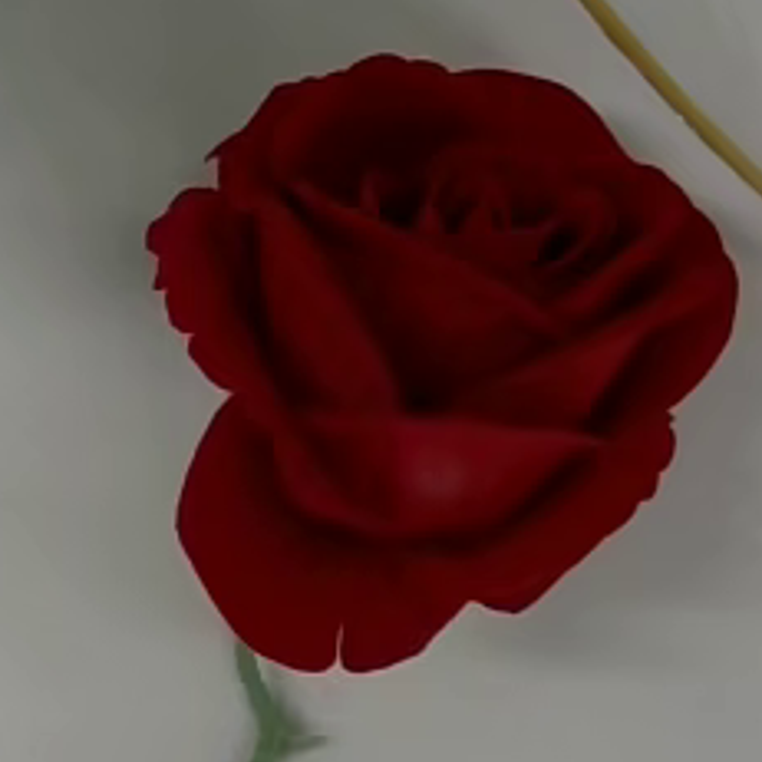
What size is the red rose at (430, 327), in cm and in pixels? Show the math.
Real size: about 9.0 cm
Endpoints: (198, 575), (609, 137)
Size in pixels = sqrt((609 - 198)^2 + (575 - 137)^2) = 601 px
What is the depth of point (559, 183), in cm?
18.7
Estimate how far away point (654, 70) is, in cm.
20.1
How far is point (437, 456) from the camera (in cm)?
17.0
